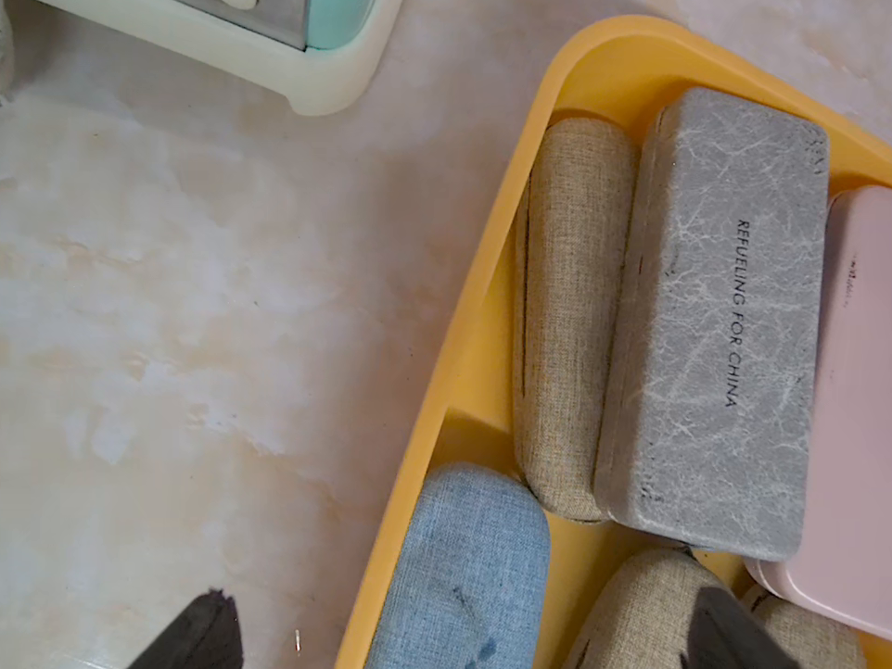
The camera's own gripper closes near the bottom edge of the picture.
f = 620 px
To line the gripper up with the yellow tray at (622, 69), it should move 0.070 m to the right and 0.047 m up.
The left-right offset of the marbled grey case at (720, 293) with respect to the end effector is 0.099 m to the right.
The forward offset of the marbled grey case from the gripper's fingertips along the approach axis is 0.138 m.
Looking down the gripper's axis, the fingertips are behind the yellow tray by 0.198 m.
